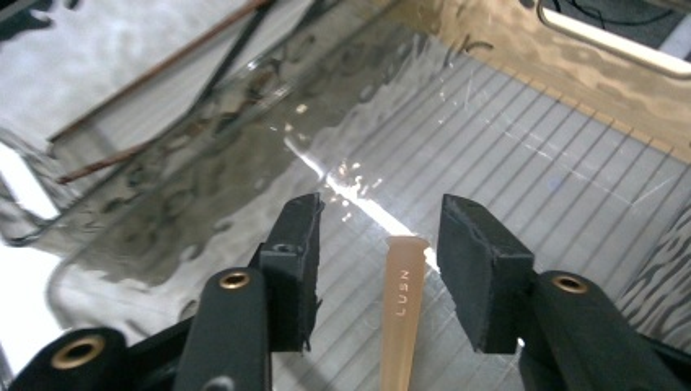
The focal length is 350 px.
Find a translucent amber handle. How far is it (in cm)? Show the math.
Position in the image: (404, 281)
Opposite edges: (384, 312), (418, 315)
Size in pixels = √((418 - 384)² + (315 - 312)²) = 34 px
True size ≈ 1.5 cm
Depth = focal length × true size / size in pixels = 350 × 1.5 / 34 = 15.4 cm
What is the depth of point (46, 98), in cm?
23.2
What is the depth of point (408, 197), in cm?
19.3
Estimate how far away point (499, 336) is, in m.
0.075
